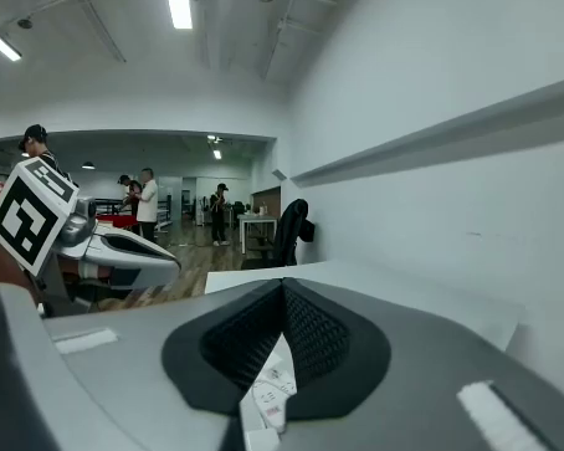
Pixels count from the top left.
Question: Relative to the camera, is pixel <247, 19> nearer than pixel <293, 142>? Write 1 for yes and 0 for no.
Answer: 1

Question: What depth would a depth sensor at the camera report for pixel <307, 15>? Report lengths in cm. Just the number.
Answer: 120

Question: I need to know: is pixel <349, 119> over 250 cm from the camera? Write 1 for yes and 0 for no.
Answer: 0

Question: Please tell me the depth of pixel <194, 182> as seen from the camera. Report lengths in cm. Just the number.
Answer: 553

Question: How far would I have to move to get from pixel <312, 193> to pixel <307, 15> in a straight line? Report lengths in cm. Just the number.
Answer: 214

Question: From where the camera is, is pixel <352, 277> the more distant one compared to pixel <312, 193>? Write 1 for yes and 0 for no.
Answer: 0

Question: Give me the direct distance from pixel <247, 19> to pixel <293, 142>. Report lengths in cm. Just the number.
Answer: 175

